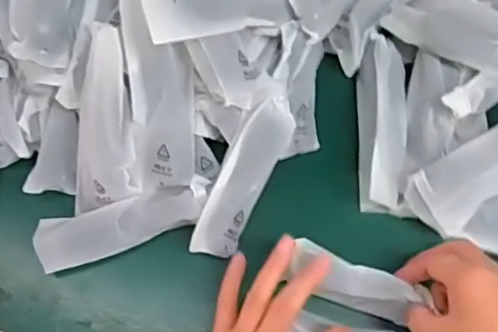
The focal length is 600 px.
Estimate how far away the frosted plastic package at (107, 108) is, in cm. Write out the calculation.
Edges: (105, 24), (105, 206)
True size ~ 14.3 cm
Size in the image = 206 - 24 = 182 px
Distance from the camera = focal length * true size / size in the image = 600 * 14.3 / 182 = 47.1 cm
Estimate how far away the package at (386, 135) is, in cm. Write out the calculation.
Edges: (376, 32), (382, 213)
True size ~ 15.3 cm
Size in the image = sqrt((382 - 376)**2 + (213 - 32)**2) = 181 px
Distance from the camera = focal length * true size / size in the image = 600 * 15.3 / 181 = 50.7 cm
